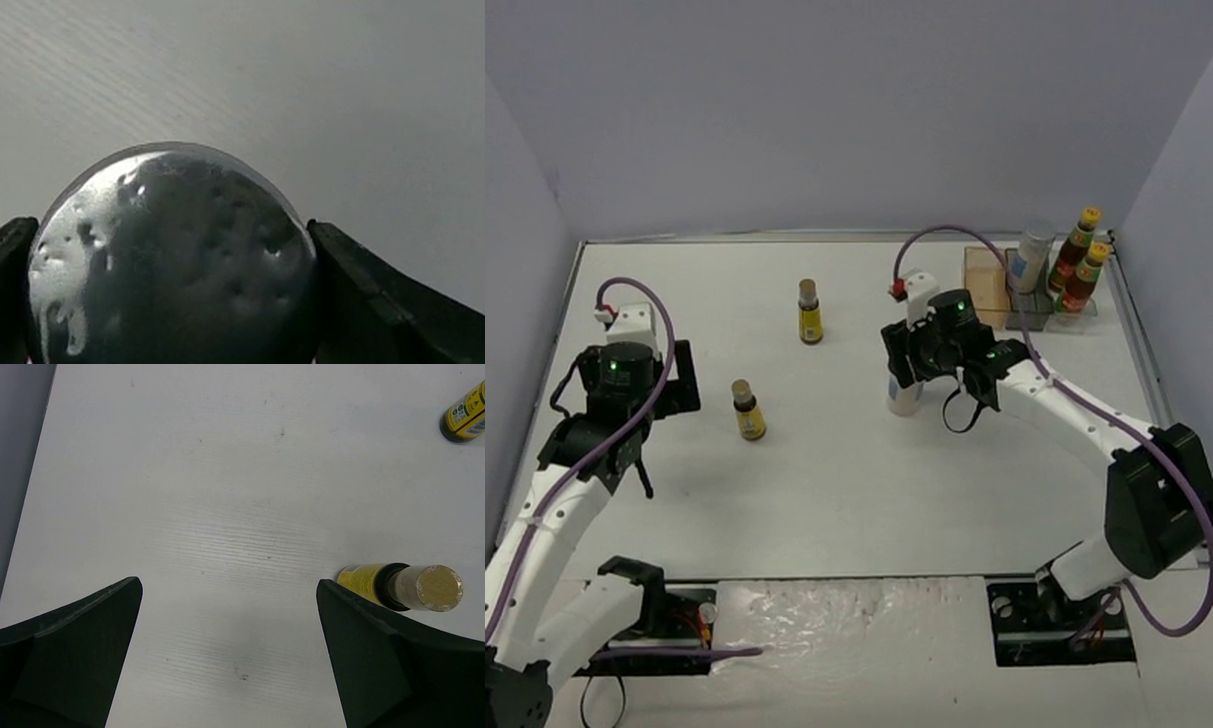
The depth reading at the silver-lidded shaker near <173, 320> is 4.6 inches.
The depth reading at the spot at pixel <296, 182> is 10.9 inches.
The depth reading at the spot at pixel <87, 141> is 10.5 inches.
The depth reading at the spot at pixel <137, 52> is 10.6 inches.
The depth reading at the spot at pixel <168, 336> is 4.6 inches.
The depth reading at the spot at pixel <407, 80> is 11.1 inches.
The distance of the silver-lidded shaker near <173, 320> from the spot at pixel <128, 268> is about 0.5 inches.
